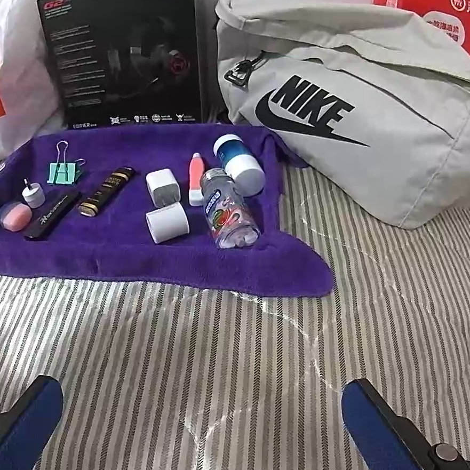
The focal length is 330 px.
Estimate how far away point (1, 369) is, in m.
0.229
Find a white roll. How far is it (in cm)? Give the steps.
Location: (168, 221)
Endpoints: (149, 229), (186, 216)
Size in pixels = sqrt((186 - 149)^2 + (229 - 216)^2) = 39 px
Physical size ≈ 3.4 cm
Depth = focal length * physical size / size in pixels = 330 * 3.4 / 39 = 28.8 cm
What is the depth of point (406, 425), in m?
0.074
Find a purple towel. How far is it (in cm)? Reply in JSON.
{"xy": [111, 246], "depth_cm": 24.9}
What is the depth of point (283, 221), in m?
0.308
